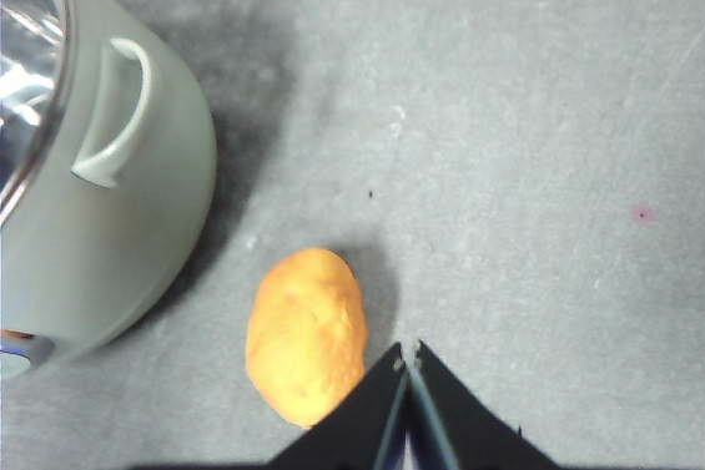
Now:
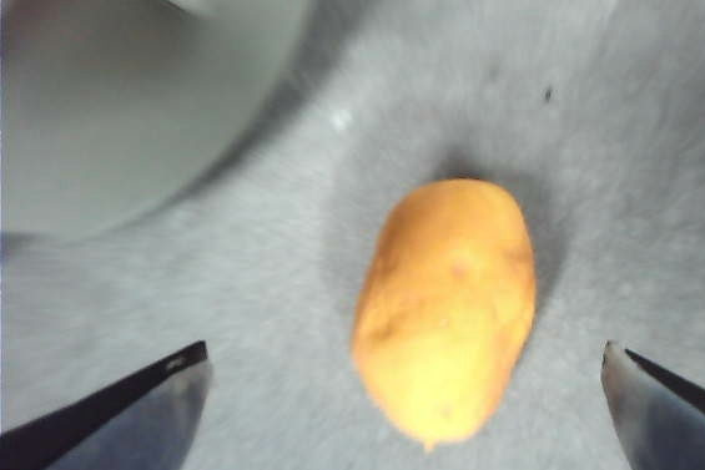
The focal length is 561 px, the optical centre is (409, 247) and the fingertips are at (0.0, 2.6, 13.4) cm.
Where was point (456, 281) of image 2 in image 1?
[288, 304]
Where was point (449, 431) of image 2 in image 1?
[310, 408]
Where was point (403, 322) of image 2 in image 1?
[262, 337]
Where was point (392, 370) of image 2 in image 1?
[260, 368]
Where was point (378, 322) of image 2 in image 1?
[252, 344]
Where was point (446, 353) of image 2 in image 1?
[288, 349]
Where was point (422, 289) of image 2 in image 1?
[270, 314]
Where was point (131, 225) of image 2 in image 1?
[132, 342]
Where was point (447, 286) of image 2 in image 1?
[284, 308]
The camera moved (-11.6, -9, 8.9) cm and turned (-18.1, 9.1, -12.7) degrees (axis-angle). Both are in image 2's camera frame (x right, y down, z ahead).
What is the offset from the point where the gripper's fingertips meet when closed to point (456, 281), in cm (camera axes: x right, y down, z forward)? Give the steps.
In image 1: (288, 304)
Lens distortion: small
Corrected for the turn = (288, 304) rotated by (18.1, -9.1, 12.7) degrees = (196, 83)
Shift in x = 196 − 456 = -260 px
Pixels from centre = 196 − 409 = -213 px
Depth = (focal length × move right − pixels from centre × move ahead) / shift = (561 × (-11.6) − (-213) × 8.9) / (-260) = (-6507.6 − (-1895.7)) / (-260) = -4611.9 / (-260) = 17.7 cm
Right of the camera = (x − centre x) × depth / focal length = (456 − 409) × 17.7 / 561 = 1.5 cm
Down from the camera = (y − centre y) × depth / focal length = (281 − 247) × 17.7 / 561 = 1.1 cm
From the fingertips = (right, down, depth) − fingertips = (1.5, 1.1, 17.7) − (0.0, 2.6, 13.4) = (1.5, -1.5, 4.3) cm
Is that point where the fingertips would close? no
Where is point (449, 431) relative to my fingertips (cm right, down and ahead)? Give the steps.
In image 1: (310, 408)
Lens distortion: small
Corrected for the turn = (310, 408) rotated by (18.1, -9.1, 12.7) degrees = (205, 195)
Shift in x = 205 − 449 = -244 px
Pixels from centre = 205 − 409 = -204 px
Depth = (focal length × move right − pixels from centre × move ahead) / shift = (561 × (-11.6) − (-204) × 8.9) / (-244) = (-6507.6 − (-1815.6)) / (-244) = -4692 / (-244) = 19.2 cm
Right of the camera = (x − centre x) × depth / focal length = (449 − 409) × 19.2 / 561 = 1.4 cm
Down from the camera = (y − centre y) × depth / focal length = (431 − 247) × 19.2 / 561 = 6.3 cm
From the fingertips = (right, down, depth) − fingertips = (1.4, 6.3, 19.2) − (0.0, 2.6, 13.4) = (1.4, 3.7, 5.8) cm
Is that point where the fingertips would close? no
